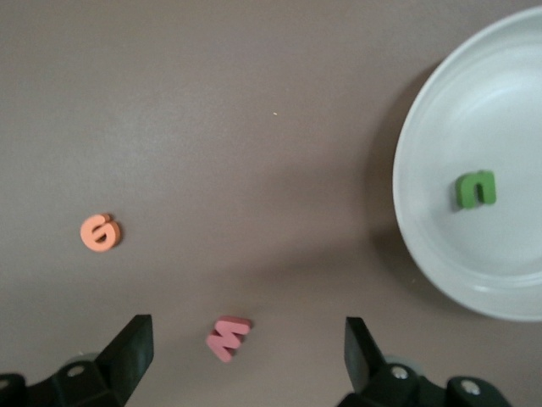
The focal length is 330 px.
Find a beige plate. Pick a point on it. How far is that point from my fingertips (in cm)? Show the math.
Where the fingertips would meet: at (251, 324), depth ~ 16.4 cm
Beige plate: at (500, 264), depth ~ 23.6 cm
Forward = object depth - fingertip depth = 23.6 - 16.4 = 7.2 cm
Right of the fingertips ~ 17.6 cm
Down from the fingertips ~ -1.7 cm
Straight-line distance = sqrt(forward**2 + right**2 + down**2) = sqrt(7.2**2 + 17.6**2 + (-1.7)**2) = 19.1 cm
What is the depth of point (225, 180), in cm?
23.6
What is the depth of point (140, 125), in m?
0.231
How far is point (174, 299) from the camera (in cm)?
25.1
